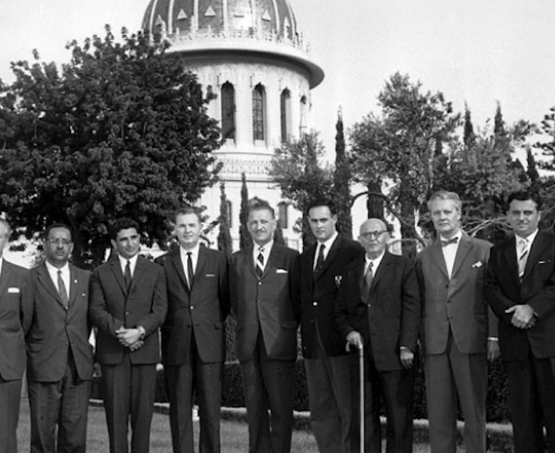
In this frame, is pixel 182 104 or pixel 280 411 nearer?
pixel 280 411

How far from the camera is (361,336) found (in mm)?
9447

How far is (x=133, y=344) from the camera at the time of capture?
9556mm

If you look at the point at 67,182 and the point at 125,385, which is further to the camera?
the point at 67,182

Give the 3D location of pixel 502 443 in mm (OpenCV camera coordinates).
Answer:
(2533, 2446, 12156)

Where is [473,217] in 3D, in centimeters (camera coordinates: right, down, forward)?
(680, -30, 3736)

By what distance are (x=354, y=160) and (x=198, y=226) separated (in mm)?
32553

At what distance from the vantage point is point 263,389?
998cm

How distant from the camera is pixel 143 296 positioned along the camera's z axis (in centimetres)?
975

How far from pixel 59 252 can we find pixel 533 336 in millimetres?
4208

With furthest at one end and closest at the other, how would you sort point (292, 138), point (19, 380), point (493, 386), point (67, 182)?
1. point (292, 138)
2. point (67, 182)
3. point (493, 386)
4. point (19, 380)

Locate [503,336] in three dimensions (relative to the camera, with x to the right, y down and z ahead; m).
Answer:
(1.91, 0.93, 9.12)

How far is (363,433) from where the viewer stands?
921 centimetres

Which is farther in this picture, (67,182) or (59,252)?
(67,182)

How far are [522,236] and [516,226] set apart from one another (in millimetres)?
115

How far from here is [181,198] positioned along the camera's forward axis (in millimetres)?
33529

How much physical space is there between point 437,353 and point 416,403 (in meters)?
6.58

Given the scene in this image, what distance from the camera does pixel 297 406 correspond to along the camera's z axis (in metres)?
20.5

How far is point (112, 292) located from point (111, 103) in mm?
23943

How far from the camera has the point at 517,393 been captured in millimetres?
9040

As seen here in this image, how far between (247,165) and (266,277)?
57.5m

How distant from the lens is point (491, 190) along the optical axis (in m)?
39.3

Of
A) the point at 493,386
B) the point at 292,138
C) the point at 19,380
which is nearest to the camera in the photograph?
the point at 19,380
